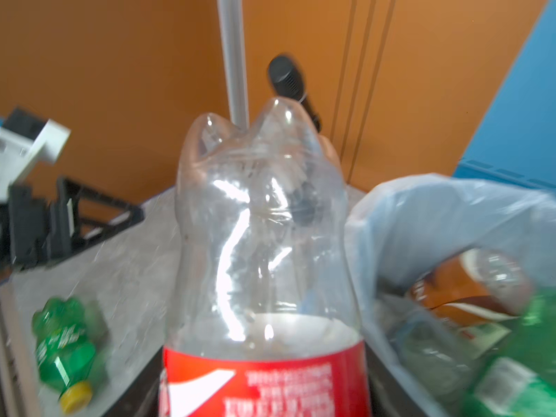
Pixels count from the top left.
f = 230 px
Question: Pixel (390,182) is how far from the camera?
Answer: approximately 23.4 cm

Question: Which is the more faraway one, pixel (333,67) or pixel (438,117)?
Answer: pixel (333,67)

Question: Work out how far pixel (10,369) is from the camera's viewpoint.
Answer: approximately 35.1 cm

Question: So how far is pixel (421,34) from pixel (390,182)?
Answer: approximately 35.5 cm

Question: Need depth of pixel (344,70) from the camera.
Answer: approximately 53.0 cm

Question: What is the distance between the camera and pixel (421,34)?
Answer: approximately 42.1 cm

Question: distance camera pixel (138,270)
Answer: approximately 45.9 cm

